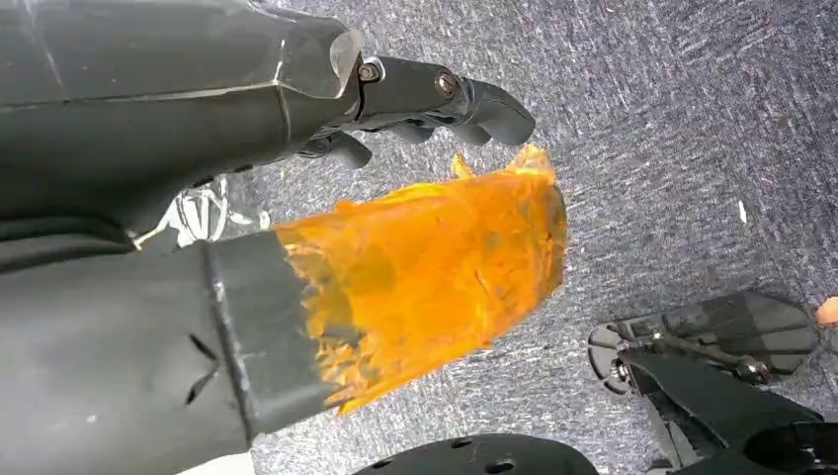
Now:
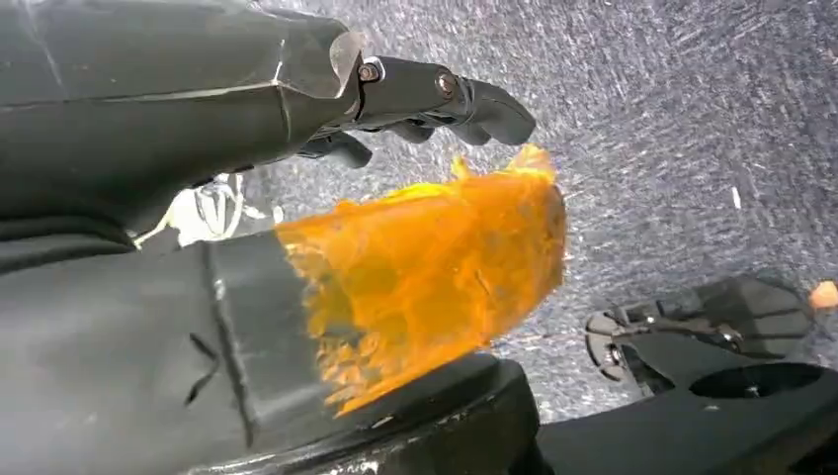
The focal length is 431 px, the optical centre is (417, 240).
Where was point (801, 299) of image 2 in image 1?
[808, 314]
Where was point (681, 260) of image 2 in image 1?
[685, 273]
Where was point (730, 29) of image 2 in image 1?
[737, 40]
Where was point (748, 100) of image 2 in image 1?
[754, 113]
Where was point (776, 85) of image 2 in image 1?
[783, 99]
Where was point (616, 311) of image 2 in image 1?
[619, 324]
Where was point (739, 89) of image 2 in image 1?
[745, 102]
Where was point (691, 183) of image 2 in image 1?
[696, 196]
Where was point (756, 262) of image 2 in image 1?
[762, 277]
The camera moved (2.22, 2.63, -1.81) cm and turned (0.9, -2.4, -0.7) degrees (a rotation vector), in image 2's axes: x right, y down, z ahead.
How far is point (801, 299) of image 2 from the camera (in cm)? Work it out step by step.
In image 1: (808, 314)
Lens distortion: small
With the camera's turn undone = (808, 314) rotated by (-0.9, 2.4, 0.7) degrees = (842, 329)
Disparity in x = 842 - 801 = 41 px
Pixels from centre = 842 - 417 = 425 px
Depth = (focal length × move right - pixels from centre × move ahead) / disparity = (431 × 2.22 - 425 × (-1.81)) / 41 = (956.82 - (-769.25)) / 41 = 1726.07 / 41 = 42.1 cm
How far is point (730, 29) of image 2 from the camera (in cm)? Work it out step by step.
In image 1: (737, 40)
Lens distortion: small
With the camera's turn undone = (737, 40) rotated by (-0.9, 2.4, 0.7) degrees = (766, 46)
Disparity in x = 766 - 730 = 36 px
Pixels from centre = 766 - 417 = 349 px
Depth = (focal length × move right - pixels from centre × move ahead) / disparity = (431 × 2.22 - 349 × (-1.81)) / 36 = (956.82 - (-631.69)) / 36 = 1588.51 / 36 = 44.1 cm
